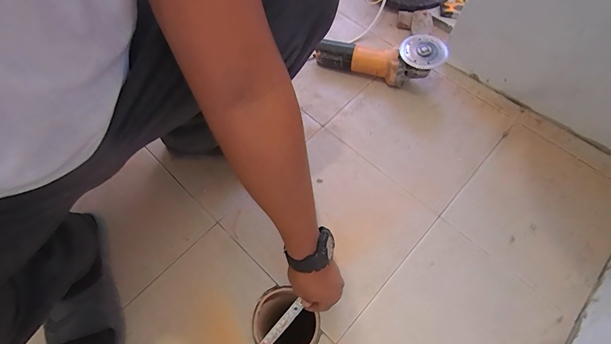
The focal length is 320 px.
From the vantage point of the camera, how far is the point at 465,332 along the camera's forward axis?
1.683 ft

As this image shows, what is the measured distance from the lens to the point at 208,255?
58.2cm

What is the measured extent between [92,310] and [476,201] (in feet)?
2.27

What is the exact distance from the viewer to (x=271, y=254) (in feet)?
1.86

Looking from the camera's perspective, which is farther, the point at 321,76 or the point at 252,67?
the point at 321,76

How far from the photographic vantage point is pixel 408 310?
0.53m

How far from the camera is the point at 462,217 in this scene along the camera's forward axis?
59.8cm

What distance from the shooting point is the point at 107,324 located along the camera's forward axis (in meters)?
0.50

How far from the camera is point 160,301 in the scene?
21.51 inches

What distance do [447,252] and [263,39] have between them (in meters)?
0.49

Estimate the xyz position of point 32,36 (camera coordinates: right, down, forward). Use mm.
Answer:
(-171, -85, 199)

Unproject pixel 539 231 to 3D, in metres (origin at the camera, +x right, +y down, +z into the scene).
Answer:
(0.425, 0.108, 0.576)

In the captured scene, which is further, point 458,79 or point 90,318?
point 458,79

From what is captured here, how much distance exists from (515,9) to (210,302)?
75.0cm

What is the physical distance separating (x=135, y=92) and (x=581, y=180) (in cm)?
77.3

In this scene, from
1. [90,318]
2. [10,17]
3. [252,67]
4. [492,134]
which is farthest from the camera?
[492,134]

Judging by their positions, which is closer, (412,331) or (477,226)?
(412,331)

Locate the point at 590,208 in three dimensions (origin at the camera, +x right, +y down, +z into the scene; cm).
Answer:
(53.2, 6.8, 59.1)

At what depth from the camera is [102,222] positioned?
595mm

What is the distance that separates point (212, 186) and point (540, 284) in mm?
617

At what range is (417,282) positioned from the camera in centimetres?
55.3

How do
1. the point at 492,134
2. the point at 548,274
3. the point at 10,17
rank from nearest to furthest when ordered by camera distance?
the point at 10,17
the point at 548,274
the point at 492,134

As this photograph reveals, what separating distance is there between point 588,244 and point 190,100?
69.9cm
